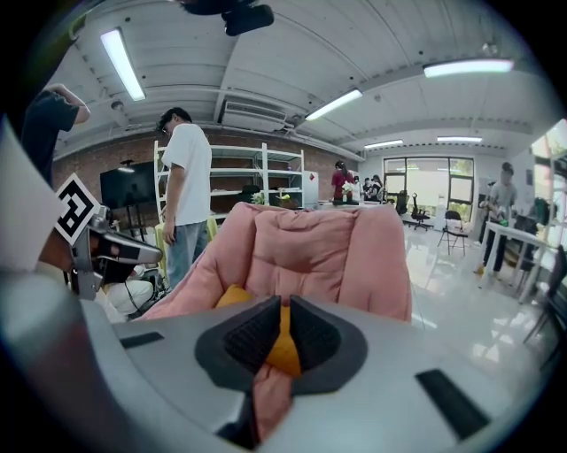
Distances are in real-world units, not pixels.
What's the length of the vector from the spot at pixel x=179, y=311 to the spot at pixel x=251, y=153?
292 centimeters

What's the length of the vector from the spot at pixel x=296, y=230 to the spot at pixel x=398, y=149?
601 centimeters

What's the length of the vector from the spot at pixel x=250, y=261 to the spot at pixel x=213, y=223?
96 centimeters

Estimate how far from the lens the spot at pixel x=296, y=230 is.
45 centimeters

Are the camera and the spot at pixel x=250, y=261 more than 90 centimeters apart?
no

